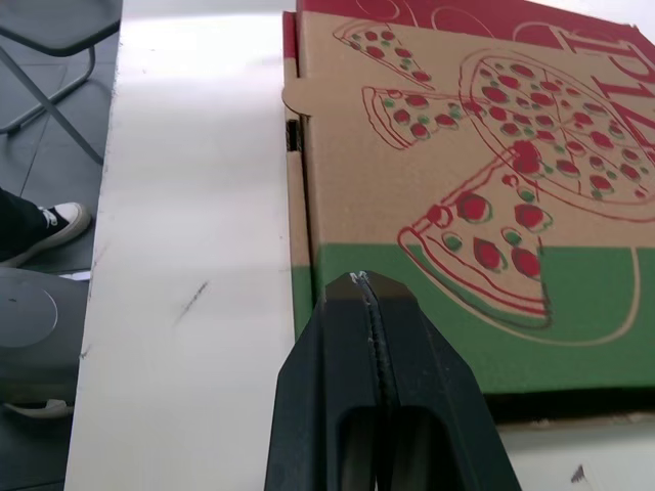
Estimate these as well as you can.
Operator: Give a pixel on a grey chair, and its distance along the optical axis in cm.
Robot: (60, 21), 83.4 cm
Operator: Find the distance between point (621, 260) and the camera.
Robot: 13.1 cm
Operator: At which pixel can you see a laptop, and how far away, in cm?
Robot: no laptop in this image
